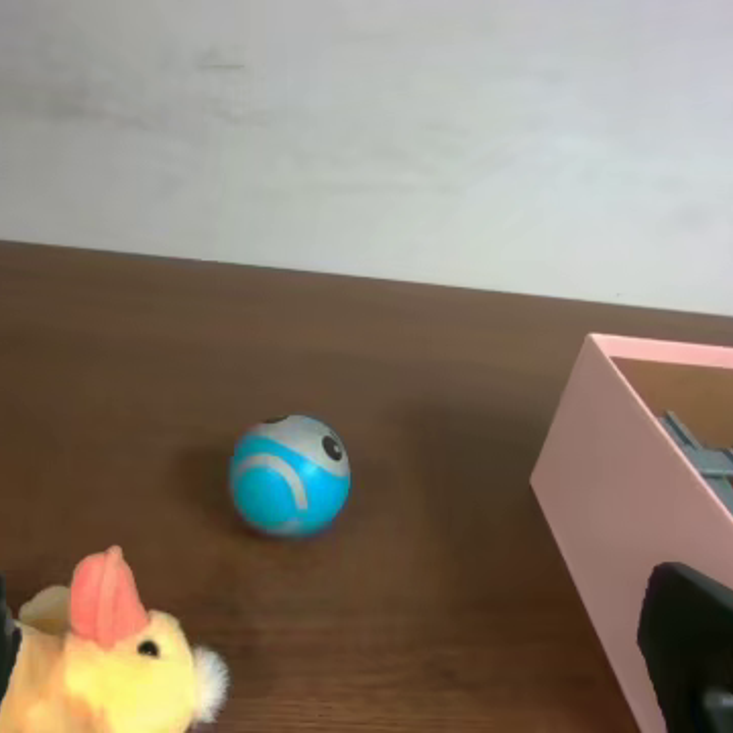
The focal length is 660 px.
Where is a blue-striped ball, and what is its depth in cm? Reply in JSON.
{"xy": [288, 477], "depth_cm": 29.7}
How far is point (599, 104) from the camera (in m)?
0.57
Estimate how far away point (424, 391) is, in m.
0.47
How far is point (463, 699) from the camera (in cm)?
26.6
